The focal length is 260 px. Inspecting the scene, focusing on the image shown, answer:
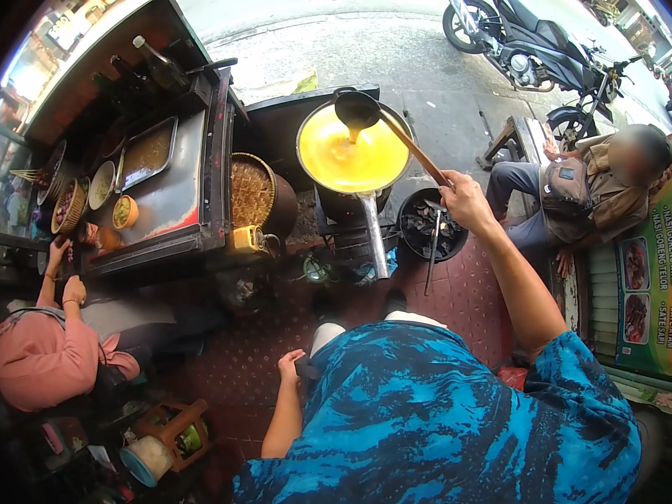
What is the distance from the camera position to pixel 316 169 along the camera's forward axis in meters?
0.678

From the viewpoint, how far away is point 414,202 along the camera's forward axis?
1.050 meters

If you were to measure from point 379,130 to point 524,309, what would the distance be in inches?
24.34

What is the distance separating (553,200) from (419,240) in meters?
0.626

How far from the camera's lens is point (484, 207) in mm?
350

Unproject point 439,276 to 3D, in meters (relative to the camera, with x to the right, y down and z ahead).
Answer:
(0.545, 0.130, 1.286)

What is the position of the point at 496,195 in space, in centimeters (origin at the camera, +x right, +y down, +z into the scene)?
(81.6, -29.7, 112.1)

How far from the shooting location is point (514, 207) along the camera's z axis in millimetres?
1316

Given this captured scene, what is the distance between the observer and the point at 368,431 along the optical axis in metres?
0.208

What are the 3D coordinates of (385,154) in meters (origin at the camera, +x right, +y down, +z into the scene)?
(0.139, -0.279, 0.695)

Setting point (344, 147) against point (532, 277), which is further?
point (344, 147)

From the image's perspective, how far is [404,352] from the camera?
0.310 m

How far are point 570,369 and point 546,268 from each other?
98.1 centimetres

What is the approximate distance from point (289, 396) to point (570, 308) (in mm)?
1279

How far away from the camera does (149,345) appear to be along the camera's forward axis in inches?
25.34

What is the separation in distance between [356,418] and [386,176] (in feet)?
1.962

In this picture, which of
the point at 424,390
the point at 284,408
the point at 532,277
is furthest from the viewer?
the point at 284,408

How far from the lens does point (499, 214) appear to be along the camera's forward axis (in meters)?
1.247

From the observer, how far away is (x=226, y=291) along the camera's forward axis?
3.750ft

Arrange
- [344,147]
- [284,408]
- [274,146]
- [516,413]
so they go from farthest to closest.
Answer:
[274,146] > [344,147] > [284,408] > [516,413]

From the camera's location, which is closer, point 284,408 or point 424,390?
point 424,390

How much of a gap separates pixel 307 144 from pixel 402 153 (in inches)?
10.75

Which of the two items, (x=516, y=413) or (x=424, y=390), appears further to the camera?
(x=424, y=390)
